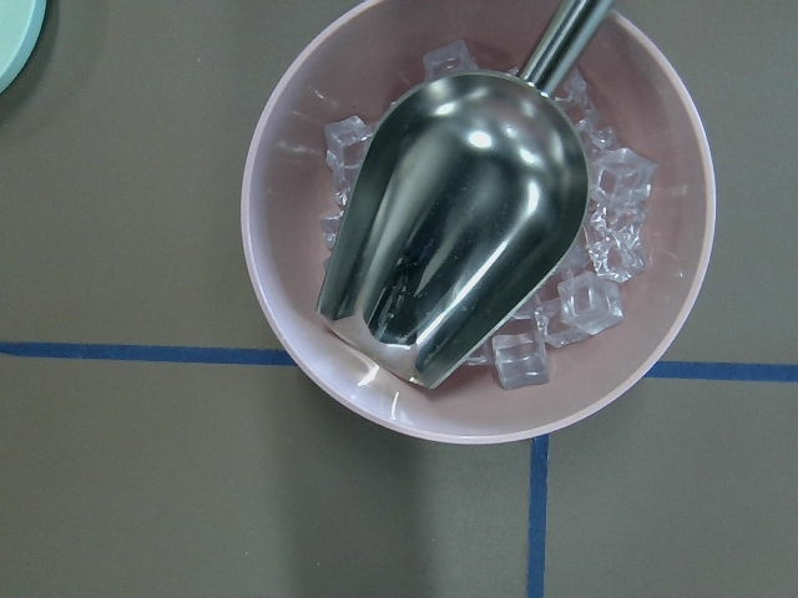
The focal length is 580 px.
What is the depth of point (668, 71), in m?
0.238
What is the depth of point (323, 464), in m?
0.357
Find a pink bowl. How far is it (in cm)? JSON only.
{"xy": [362, 62], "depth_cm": 27.9}
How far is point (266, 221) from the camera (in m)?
0.271
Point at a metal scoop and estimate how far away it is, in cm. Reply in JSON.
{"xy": [466, 208], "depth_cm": 25.2}
